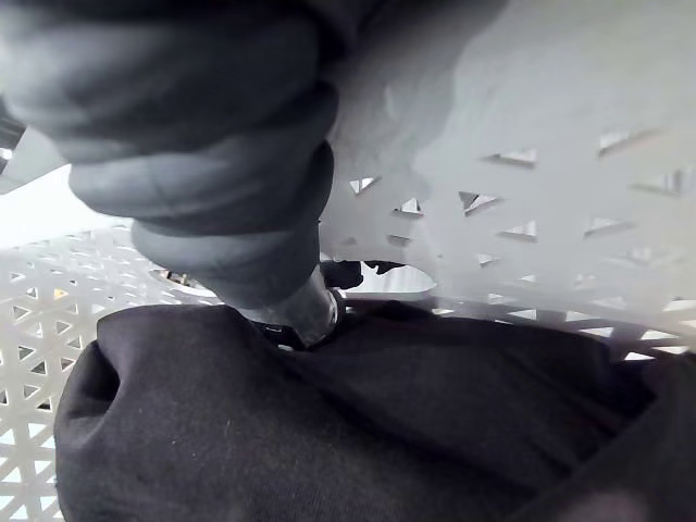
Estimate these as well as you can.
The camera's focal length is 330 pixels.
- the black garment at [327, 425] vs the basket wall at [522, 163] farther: The black garment
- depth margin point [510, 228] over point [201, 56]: 34 mm
